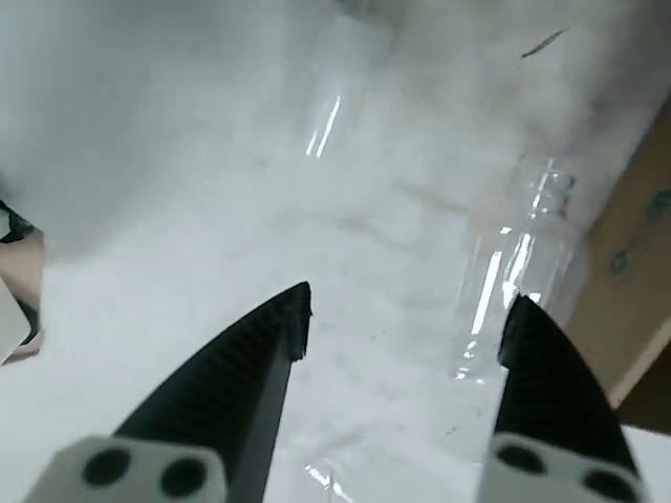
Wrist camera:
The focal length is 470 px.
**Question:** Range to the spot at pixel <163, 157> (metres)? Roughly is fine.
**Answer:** 0.18 metres

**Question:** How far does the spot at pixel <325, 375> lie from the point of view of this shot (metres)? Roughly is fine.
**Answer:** 0.22 metres

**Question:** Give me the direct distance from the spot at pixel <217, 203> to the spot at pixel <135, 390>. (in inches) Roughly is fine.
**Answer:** 4 inches

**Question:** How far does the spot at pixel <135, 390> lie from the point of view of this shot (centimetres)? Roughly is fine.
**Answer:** 23 centimetres

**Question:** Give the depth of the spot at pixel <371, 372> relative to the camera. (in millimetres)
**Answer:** 216 millimetres

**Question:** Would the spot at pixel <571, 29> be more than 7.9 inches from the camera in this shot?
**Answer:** no

